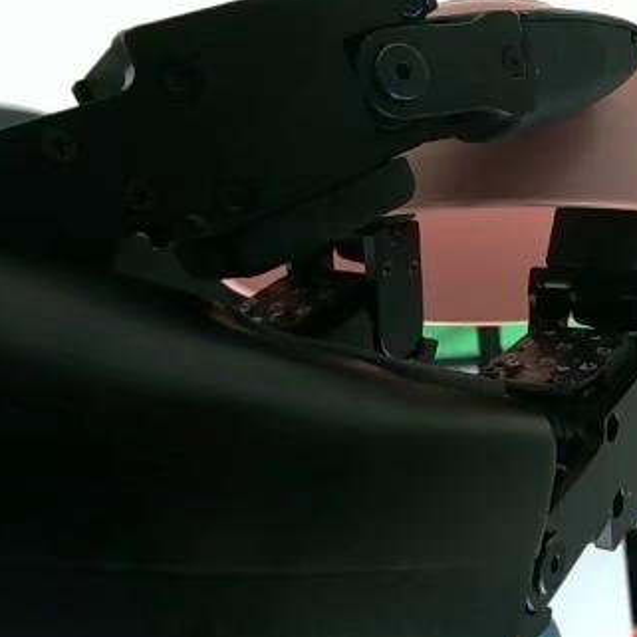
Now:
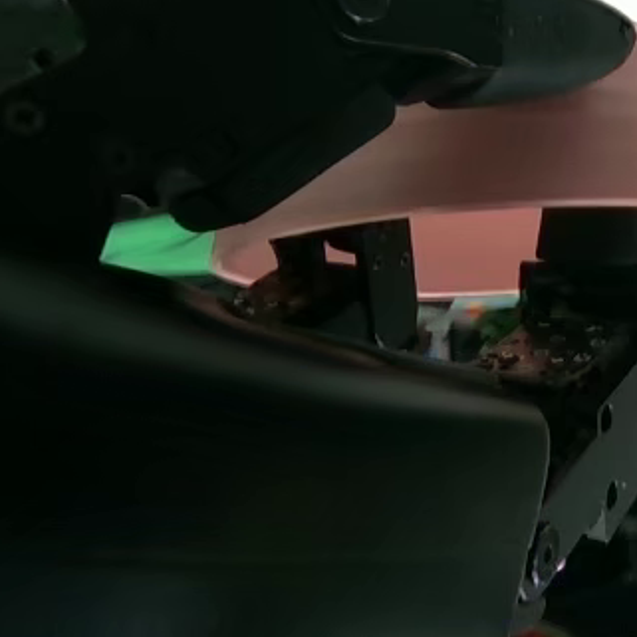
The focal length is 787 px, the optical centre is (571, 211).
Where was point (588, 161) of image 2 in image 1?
moved
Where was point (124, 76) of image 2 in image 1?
on the gripper
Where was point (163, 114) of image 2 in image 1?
on the gripper
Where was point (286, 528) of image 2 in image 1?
on the gripper
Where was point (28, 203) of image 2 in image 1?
on the gripper
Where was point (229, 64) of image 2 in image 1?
on the gripper
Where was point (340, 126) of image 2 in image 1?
on the gripper
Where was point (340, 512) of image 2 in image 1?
on the gripper
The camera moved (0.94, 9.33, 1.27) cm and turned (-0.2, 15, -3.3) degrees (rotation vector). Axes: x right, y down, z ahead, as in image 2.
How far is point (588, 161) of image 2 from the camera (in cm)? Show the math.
In image 1: it moved, so can't triangulate
Estimated depth ≈ 11.9 cm
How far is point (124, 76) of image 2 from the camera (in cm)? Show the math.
In image 1: it moves with the camera, so can't triangulate
Estimated depth ≈ 7.1 cm
